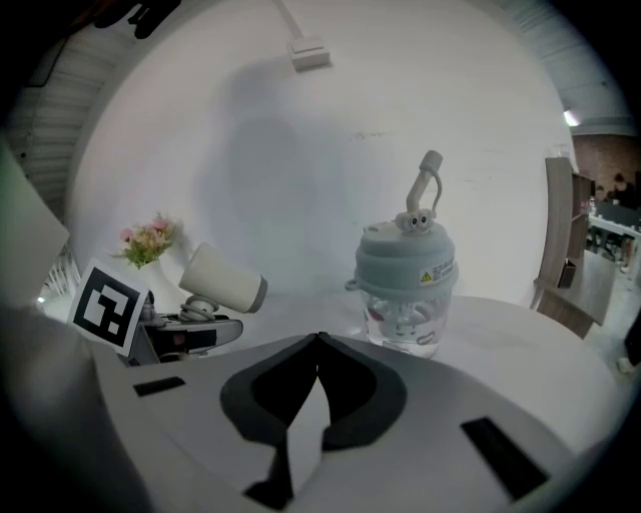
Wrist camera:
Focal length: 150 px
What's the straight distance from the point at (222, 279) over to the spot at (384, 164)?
They're about 36.8 centimeters apart.

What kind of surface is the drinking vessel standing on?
It is standing on a white tabletop.

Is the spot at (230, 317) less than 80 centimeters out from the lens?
Yes.

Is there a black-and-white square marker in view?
Yes, there is one on the left side.

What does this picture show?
A wide-angle view past a gripper shows a pale blue-green lidded cup with a straw, a white cylindrical object, and some flowers in front of a white wall.

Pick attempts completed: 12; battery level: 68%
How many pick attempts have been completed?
12 pick attempts

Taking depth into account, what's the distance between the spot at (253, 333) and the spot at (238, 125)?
Looks like 46.1 centimeters.

